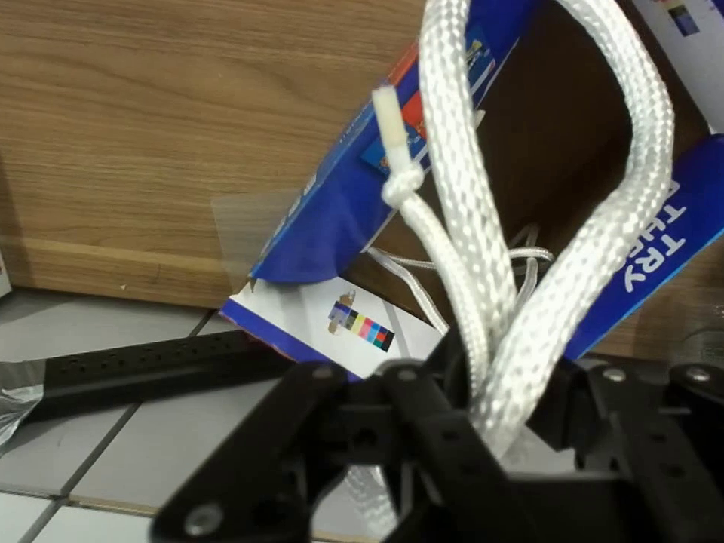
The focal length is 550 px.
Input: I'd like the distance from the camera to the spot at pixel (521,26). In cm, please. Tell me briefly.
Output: Roughly 31.1cm from the viewpoint.
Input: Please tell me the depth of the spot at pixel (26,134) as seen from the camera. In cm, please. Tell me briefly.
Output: Looks like 52.4cm.
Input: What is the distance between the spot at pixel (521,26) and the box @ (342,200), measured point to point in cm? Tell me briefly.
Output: 14.4cm
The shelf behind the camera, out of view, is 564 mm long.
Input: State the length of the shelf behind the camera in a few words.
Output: 564 mm long
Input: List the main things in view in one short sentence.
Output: There is a white braided rope, an open blue cardboard box, a wood-grain surface, pale tiles, a long black bar and a black gripper.
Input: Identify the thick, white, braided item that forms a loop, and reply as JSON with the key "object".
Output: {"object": "rope"}
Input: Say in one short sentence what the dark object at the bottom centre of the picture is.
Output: It is a black mechanical gripper with screws in it.
